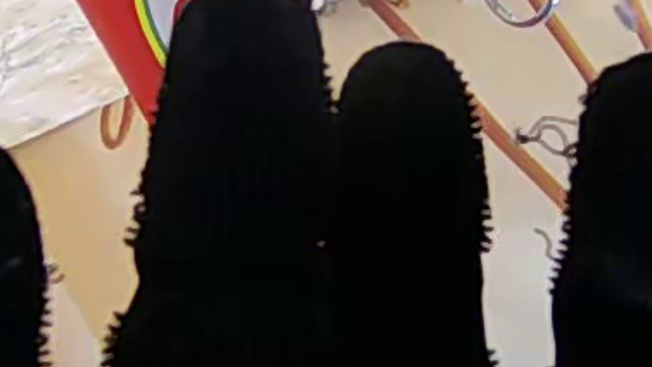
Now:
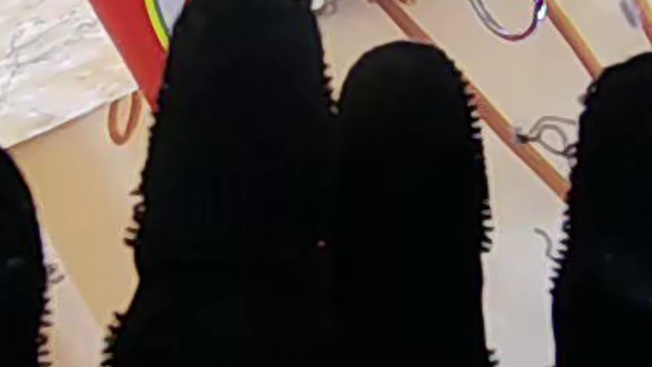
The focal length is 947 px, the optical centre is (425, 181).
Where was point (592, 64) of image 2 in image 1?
[586, 68]
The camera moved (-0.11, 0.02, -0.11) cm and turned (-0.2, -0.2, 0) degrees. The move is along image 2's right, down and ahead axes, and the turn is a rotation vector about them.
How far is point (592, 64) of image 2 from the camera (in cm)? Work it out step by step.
Match in image 1: (586, 68)
Lens distortion: small
Corrected for the turn = (586, 68) rotated by (0.2, 0.2, 0) degrees = (589, 65)
Disparity in x = 589 - 592 = -3 px, too small to triangulate
Depth ≈ 55.7 cm
